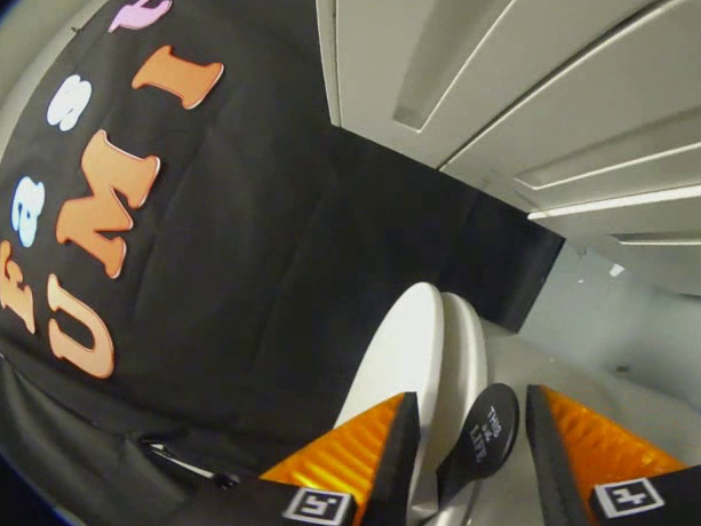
| est. distance the spot at pixel (x=223, y=248) to the black cloth wall at (x=241, y=260) (centimetres) | 6.2 |
| camera depth of the black cloth wall at (x=241, y=260) (centimetres) | 97.7 |
| range to the spot at pixel (x=278, y=125) (centimetres) | 93.1 |
| the spot at pixel (x=387, y=236) observed depth (centimetres) | 98.4 |
